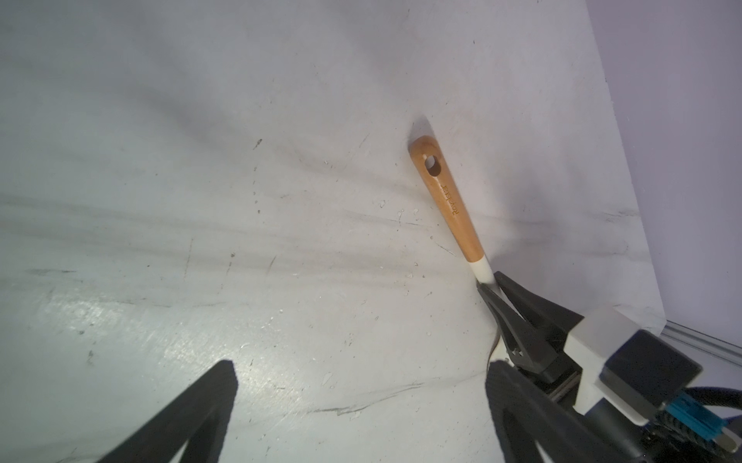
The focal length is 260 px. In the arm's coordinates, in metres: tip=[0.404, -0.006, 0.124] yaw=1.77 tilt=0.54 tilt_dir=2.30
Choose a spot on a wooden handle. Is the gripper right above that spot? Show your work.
Wooden handle: at (426, 155)
Spot straight below the gripper: (298, 274)
Gap right in the picture ≈ 0.094 m
Gap up in the picture ≈ 0.079 m
Picture right, in the arm's axes = (cos(yaw), sin(yaw)) = (cos(1.77), sin(1.77)) = (-0.198, 0.980)
Picture up, in the arm's axes = (-sin(yaw), cos(yaw)) = (-0.980, -0.198)
Move = gap right * picture right + gap up * picture up = 0.094 * (-0.198, 0.980) + 0.079 * (-0.980, -0.198) = (-0.096, 0.076) m
Goal = tip + move = (0.404, -0.006) + (-0.096, 0.076) = (0.308, 0.070) m
Distance to move = sqrt((-0.096)^2 + 0.076^2) = 0.122 m
Lined up (within 0.02 m)? 0.122 >= 0.02, so no
